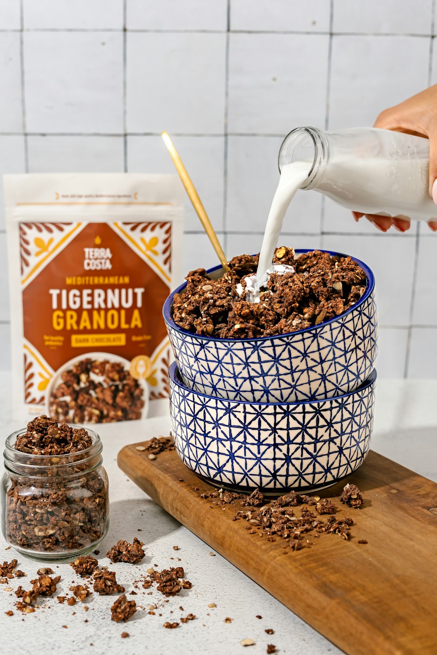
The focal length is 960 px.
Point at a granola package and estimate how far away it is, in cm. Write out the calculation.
Position in the image: (92, 293)
Opposite edges: (86, 421), (96, 175)
Apparent span = sqrt((96 - 86)**2 + (421 - 175)**2) = 246 px
Physical span ~ 22.5 cm
Distance = focal length * physical span / apparent span = 960 * 22.5 / 246 = 87.8 cm
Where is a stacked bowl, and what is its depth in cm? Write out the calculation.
Position in the image: (275, 401)
Opposite edges: (173, 431), (375, 372)
Apparent span = sqrt((375 - 173)**2 + (431 - 372)**2) = 210 px
Physical span ~ 14.6 cm
Distance = focal length * physical span / apparent span = 960 * 14.6 / 210 = 66.7 cm
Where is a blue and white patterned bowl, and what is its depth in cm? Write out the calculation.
Position in the image: (281, 356)
Opposite edges: (179, 367), (375, 346)
Apparent span = sqrt((375 - 179)**2 + (367 - 346)**2) = 197 px
Physical span ~ 13.5 cm
Distance = focal length * physical span / apparent span = 960 * 13.5 / 197 = 65.8 cm
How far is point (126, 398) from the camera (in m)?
0.900
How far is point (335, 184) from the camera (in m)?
0.714
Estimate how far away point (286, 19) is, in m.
1.023
